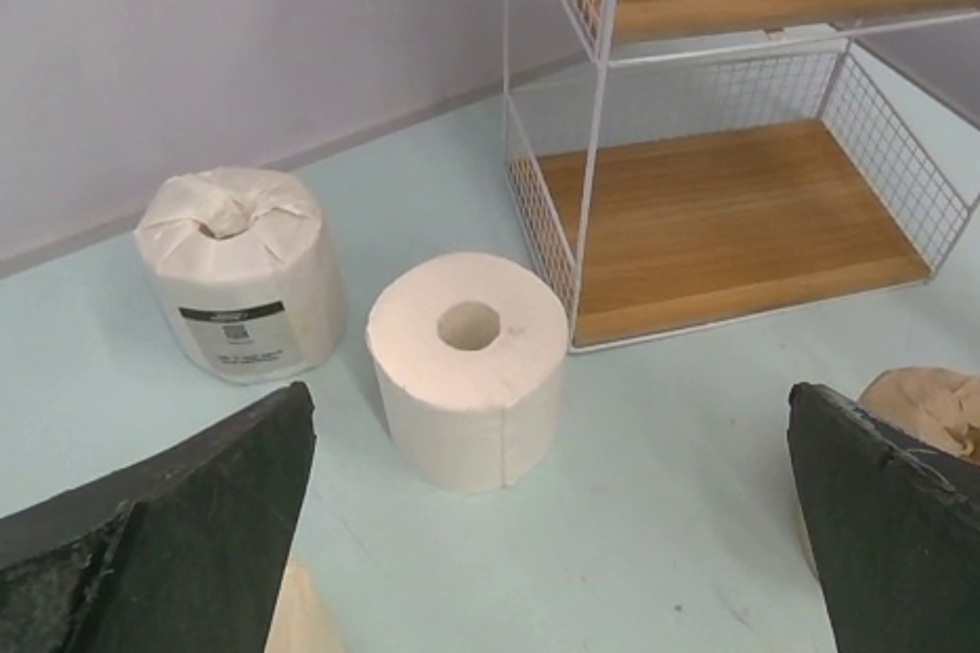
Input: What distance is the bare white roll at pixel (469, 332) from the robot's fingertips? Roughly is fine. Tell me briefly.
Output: The distance from the fingertips to the bare white roll at pixel (469, 332) is 34 centimeters.
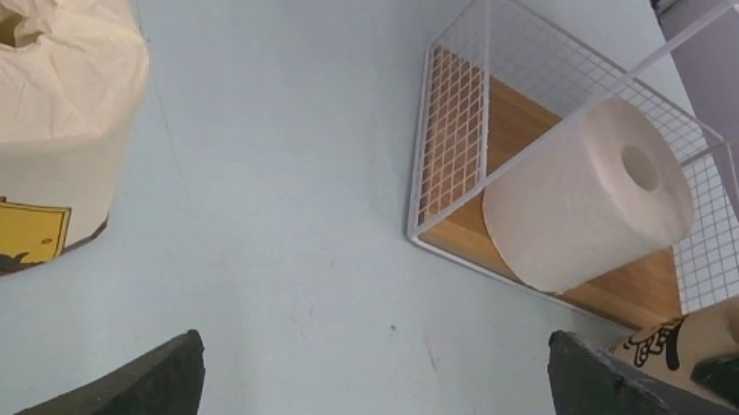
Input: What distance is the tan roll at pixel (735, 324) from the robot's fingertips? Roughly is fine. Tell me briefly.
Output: The distance from the fingertips to the tan roll at pixel (735, 324) is 34 centimeters.
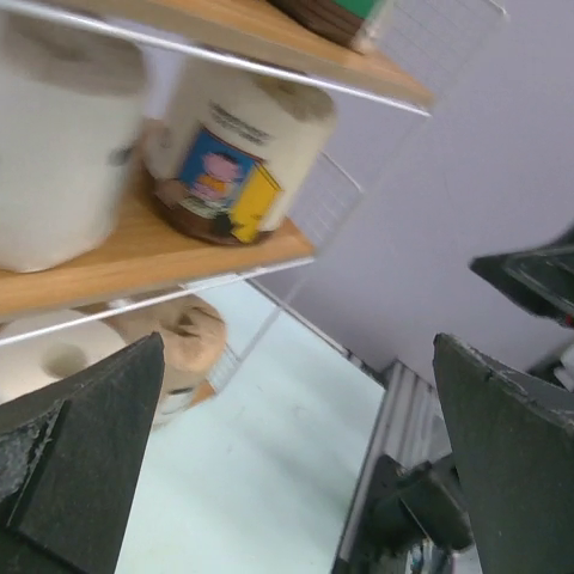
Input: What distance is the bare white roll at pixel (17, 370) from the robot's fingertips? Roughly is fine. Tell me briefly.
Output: The distance from the fingertips to the bare white roll at pixel (17, 370) is 30 centimeters.
